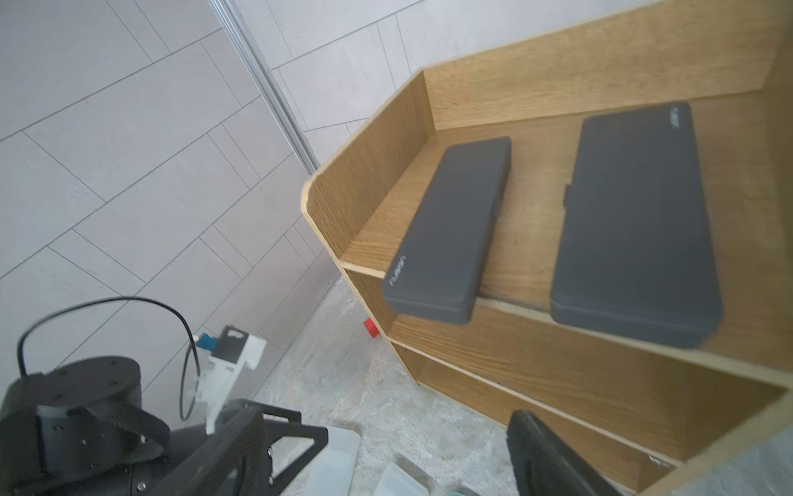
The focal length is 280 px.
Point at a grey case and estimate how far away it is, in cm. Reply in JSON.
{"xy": [428, 288], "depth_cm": 20.1}
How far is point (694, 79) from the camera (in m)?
0.243
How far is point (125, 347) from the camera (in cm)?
53.2
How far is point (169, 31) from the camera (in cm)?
52.8
